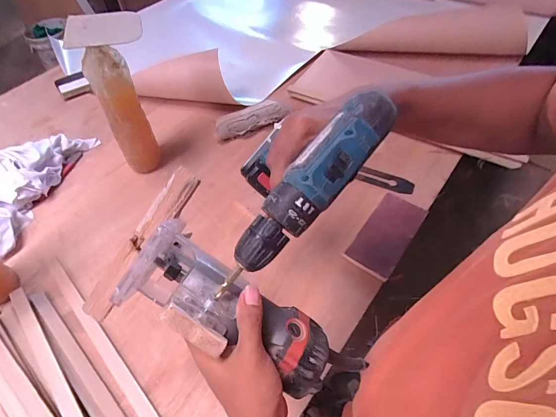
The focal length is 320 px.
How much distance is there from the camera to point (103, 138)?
825 mm

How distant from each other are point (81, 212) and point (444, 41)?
4.167 ft

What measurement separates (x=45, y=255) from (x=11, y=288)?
0.092 meters

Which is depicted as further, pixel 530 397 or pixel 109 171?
pixel 109 171

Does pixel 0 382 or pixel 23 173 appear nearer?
pixel 0 382

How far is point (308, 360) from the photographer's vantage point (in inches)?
12.11

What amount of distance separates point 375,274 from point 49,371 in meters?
0.588

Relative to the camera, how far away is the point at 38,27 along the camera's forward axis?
6.705ft

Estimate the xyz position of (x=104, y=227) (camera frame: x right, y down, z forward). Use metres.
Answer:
(-0.393, 0.043, 0.684)

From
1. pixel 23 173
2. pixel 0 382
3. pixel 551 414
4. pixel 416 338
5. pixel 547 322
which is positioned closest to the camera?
pixel 551 414

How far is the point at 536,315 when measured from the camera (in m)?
0.216

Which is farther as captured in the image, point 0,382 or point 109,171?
point 109,171

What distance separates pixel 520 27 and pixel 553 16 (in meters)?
0.093

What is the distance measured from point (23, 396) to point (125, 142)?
0.500 meters

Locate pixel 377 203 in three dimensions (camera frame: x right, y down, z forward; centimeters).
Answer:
(20.4, -1.0, 70.4)

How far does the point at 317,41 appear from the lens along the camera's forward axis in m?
1.296

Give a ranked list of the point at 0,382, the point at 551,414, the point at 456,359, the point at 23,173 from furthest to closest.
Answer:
1. the point at 23,173
2. the point at 0,382
3. the point at 456,359
4. the point at 551,414

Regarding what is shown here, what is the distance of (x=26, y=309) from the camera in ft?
1.789

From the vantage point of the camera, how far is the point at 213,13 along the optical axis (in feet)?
4.239

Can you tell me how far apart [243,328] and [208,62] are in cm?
73.7

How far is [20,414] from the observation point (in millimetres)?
445

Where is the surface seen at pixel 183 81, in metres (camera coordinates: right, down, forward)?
(-0.255, -0.339, 0.841)

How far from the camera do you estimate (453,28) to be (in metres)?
1.181
